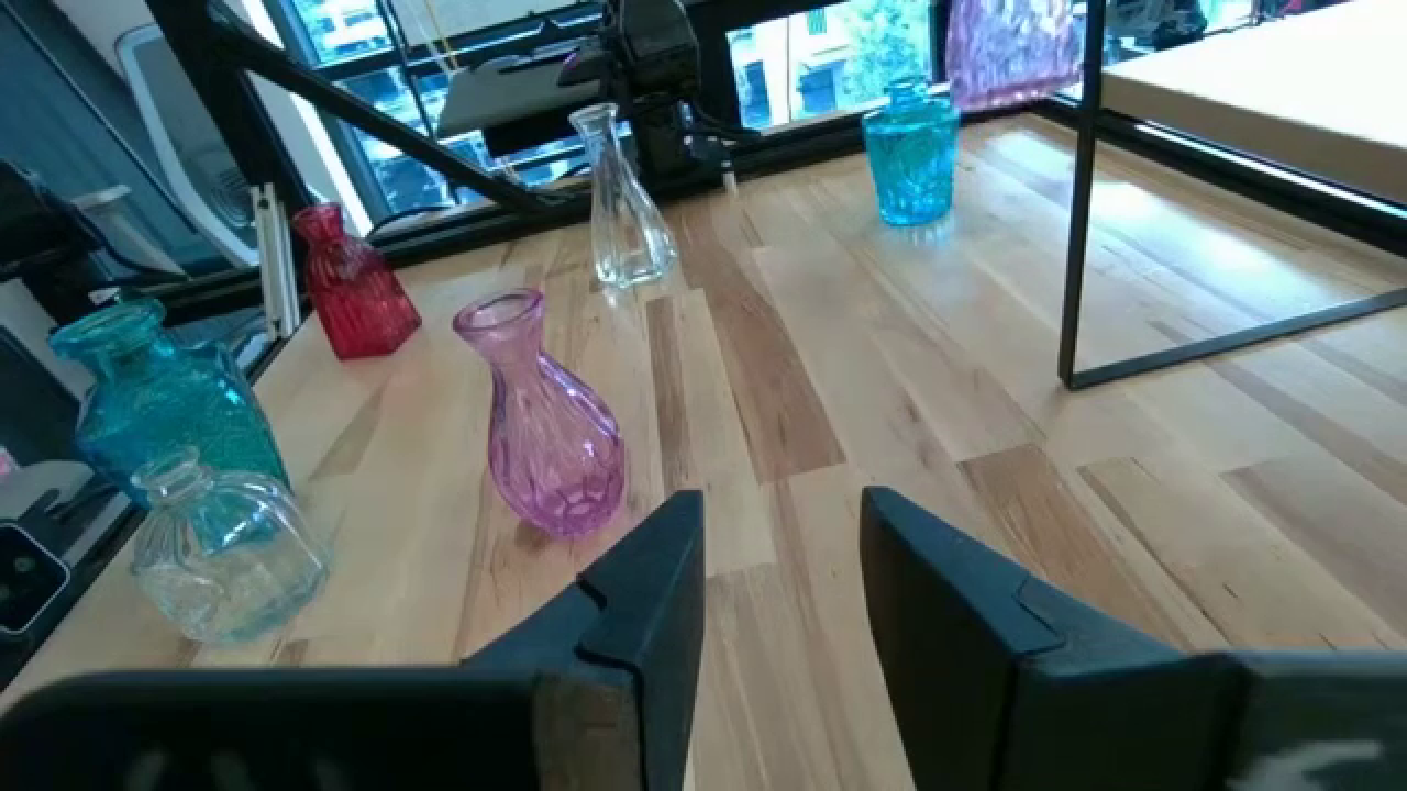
**A robot must accept the correct claim about distance to the camera. Which does it accept: the pink bottle-like vase at (555, 431) is nearer or the red vase at (363, 306) is nearer?**
the pink bottle-like vase is nearer

**Zoomed in at the top of this image and scrolling down, which of the red vase at (363, 306) or the pink bottle-like vase at (555, 431) comes into view first?**
the red vase

